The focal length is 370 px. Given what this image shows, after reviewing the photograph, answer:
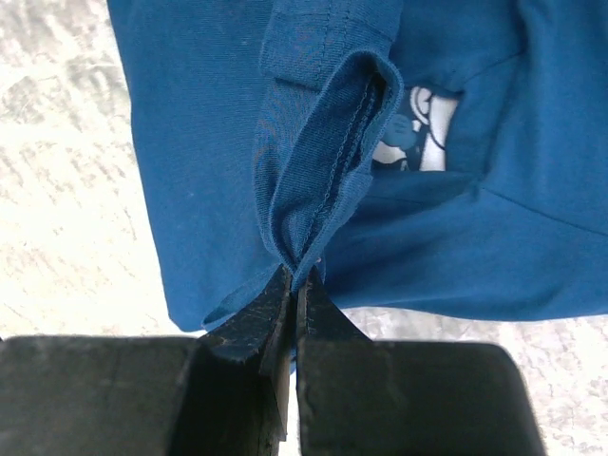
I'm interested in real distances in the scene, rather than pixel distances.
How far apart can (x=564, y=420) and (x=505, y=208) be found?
0.170m

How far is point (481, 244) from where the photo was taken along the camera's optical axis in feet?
0.637

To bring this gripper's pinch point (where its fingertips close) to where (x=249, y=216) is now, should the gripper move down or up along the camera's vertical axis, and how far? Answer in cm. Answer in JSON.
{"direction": "up", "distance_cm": 2.4}

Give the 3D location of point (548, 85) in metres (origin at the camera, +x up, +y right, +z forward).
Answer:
(0.064, 0.108, 0.168)

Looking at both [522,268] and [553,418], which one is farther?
[553,418]

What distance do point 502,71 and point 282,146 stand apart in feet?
0.391

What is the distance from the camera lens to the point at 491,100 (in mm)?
181

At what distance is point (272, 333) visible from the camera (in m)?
0.081

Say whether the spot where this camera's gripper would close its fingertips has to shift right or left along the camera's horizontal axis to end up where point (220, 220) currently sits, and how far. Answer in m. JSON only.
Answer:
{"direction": "left", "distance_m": 0.047}

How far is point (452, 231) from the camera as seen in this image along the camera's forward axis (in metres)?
0.195

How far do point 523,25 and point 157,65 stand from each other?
0.183 metres

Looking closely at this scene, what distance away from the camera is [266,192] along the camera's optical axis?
0.135 metres

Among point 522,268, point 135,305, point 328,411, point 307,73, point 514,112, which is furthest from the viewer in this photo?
point 135,305

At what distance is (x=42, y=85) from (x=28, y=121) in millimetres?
27

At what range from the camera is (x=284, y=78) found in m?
0.127

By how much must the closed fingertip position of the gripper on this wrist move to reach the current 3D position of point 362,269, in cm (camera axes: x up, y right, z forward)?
(-0.7, 3.5, 6.9)

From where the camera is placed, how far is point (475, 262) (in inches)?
7.79

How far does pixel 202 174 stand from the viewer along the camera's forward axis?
0.211 metres

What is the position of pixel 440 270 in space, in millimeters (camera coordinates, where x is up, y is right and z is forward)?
(-24, 70, 203)

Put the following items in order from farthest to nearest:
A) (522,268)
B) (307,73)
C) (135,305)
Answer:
(135,305) > (522,268) > (307,73)

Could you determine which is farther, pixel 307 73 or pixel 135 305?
pixel 135 305

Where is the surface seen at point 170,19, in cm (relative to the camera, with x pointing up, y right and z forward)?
(10.7, -7.3, 19.1)

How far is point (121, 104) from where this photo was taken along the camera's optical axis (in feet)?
0.733

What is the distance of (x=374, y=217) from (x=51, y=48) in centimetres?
21.4

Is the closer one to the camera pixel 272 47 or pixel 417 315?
pixel 272 47

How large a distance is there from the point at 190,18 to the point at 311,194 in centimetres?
12.8

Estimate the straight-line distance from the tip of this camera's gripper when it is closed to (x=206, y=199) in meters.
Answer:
0.093
